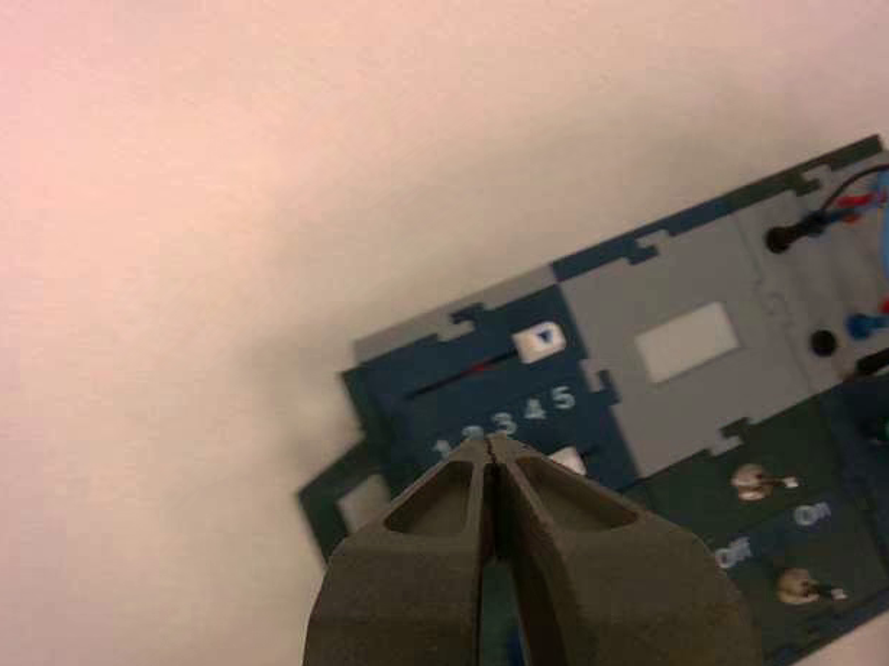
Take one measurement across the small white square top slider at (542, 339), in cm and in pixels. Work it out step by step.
True span: about 2.2 cm
Edge pixels: (517, 350), (562, 332)
Apparent span = sqrt((562 - 517)^2 + (350 - 332)^2) = 48 px
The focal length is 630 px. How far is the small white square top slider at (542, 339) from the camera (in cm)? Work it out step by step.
Distance = focal length * true span / apparent span = 630 * 2.2 / 48 = 28.9 cm
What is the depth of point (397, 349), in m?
0.278
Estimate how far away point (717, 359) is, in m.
0.301
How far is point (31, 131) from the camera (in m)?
0.350
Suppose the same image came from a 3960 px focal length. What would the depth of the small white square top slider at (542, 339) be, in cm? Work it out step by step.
Distance = focal length * true span / apparent span = 3960 * 2.2 / 48 = 181.5 cm
